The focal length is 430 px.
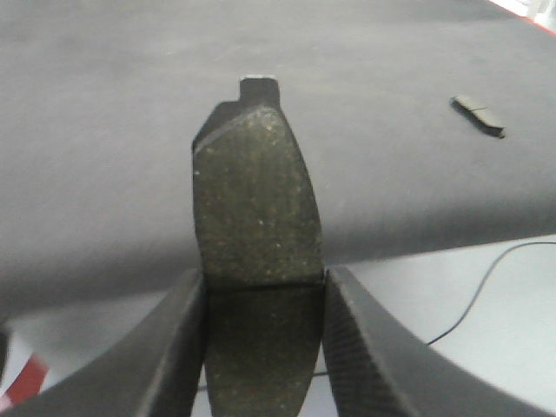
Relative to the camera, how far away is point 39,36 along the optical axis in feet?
2.519

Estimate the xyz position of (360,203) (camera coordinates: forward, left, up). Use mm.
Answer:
(504, -110, -15)

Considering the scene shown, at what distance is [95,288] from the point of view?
0.412 metres

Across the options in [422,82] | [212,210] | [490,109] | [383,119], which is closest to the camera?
[212,210]

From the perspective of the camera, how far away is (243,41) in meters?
0.834

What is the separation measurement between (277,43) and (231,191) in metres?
0.789

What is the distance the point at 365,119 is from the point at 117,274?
414mm

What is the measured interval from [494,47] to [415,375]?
1.017 m

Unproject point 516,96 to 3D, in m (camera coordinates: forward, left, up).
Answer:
(0.740, -0.426, 0.161)

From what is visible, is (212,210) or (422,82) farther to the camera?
(422,82)

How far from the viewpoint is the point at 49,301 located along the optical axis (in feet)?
1.328

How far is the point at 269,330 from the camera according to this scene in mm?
115

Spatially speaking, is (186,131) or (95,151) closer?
(95,151)

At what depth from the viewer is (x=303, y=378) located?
124 millimetres

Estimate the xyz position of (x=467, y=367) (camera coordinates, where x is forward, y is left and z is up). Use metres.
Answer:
(0.869, -0.402, -0.353)

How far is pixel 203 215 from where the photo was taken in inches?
4.09

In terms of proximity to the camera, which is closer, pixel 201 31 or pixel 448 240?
pixel 448 240

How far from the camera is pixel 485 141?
622mm

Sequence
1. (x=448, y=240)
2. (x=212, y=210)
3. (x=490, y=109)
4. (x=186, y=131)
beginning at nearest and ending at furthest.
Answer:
(x=212, y=210)
(x=448, y=240)
(x=186, y=131)
(x=490, y=109)

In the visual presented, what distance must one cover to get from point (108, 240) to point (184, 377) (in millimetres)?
367

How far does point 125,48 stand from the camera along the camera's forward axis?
0.765 metres

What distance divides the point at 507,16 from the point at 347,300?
125.9 cm
